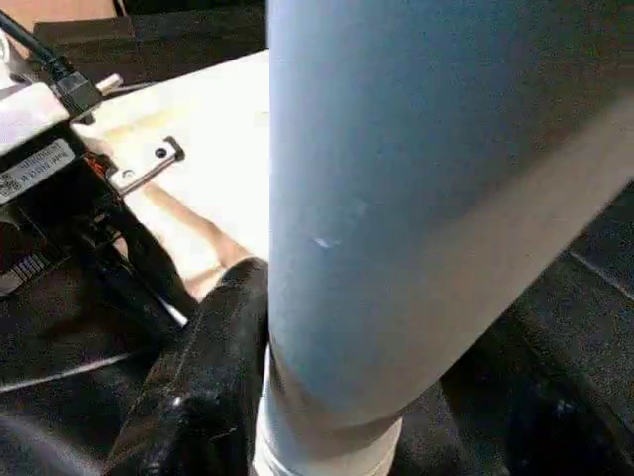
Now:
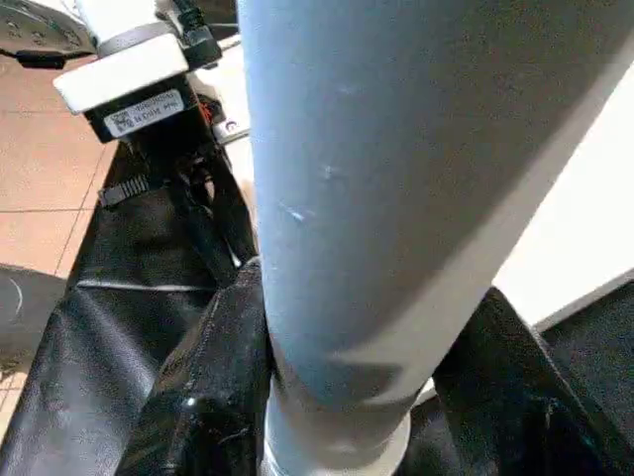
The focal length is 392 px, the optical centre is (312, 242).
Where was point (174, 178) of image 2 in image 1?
[78, 242]
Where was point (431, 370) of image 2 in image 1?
on the gripper
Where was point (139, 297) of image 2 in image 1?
[57, 388]
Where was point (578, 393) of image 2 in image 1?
on the gripper
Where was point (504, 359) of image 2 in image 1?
on the gripper
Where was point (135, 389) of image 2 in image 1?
out of view
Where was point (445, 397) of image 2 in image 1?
on the gripper
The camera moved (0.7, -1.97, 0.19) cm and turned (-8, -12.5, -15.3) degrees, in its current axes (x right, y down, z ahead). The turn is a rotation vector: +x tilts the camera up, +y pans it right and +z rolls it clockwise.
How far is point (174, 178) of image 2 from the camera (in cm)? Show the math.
In image 1: (78, 242)
Lens distortion: small
Corrected for the turn = (78, 242) rotated by (8, 12.5, 15.3) degrees = (192, 143)
Parallax in y = 143 - 178 = -35 px
Pixels from centre = 143 - 242 = -99 px
Depth = (focal length · move down - pixels from centre · move ahead) / parallax = (392 · (-1.97) - (-99) · 0.19) / (-35) = (-772.24 - (-18.81)) / (-35) = -753.43 / (-35) = 21.5 cm
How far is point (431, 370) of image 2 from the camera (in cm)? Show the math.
In image 1: it moves with the camera, so can't triangulate
Depth ≈ 8.4 cm
